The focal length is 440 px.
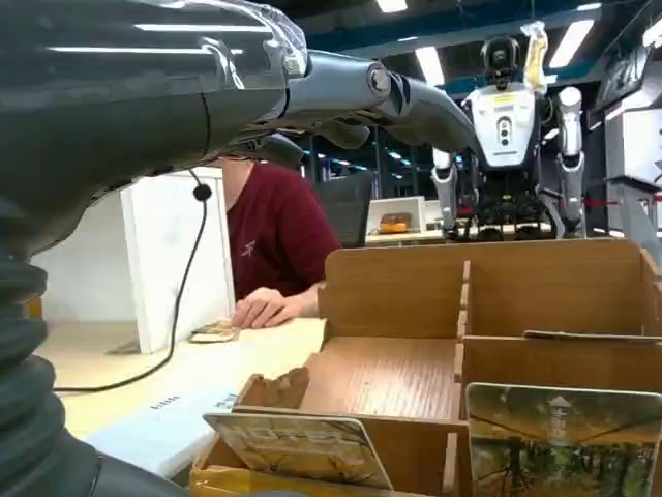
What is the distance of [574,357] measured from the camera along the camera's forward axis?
200 mm

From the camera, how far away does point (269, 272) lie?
0.894 m

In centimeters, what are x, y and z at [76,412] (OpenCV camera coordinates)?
(-23.9, 15.4, 42.5)

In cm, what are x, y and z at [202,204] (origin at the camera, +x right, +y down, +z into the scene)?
(-19.2, -6.6, 67.7)

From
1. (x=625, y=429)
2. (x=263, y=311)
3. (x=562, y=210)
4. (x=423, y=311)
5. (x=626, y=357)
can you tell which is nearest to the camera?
(x=625, y=429)

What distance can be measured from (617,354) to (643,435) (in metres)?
0.071

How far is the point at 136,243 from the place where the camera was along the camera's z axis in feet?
1.862

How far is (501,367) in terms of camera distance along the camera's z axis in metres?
0.214

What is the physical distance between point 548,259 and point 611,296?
0.143 feet

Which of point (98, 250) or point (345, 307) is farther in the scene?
point (98, 250)

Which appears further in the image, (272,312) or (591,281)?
(272,312)

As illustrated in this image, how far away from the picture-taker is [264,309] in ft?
2.225

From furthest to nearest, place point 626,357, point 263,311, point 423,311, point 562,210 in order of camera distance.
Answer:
point 562,210 → point 263,311 → point 423,311 → point 626,357

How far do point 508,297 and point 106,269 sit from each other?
2.387 feet

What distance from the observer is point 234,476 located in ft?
0.587

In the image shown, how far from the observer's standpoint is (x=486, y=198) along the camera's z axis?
1.908 metres

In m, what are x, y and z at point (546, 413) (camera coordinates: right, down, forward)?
(0.069, 0.053, 0.136)

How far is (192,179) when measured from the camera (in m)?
0.657

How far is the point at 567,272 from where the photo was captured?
263mm

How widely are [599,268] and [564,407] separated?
0.157m

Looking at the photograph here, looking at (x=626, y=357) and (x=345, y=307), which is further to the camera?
(x=345, y=307)

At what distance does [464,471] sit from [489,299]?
0.134 m

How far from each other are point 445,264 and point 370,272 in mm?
51
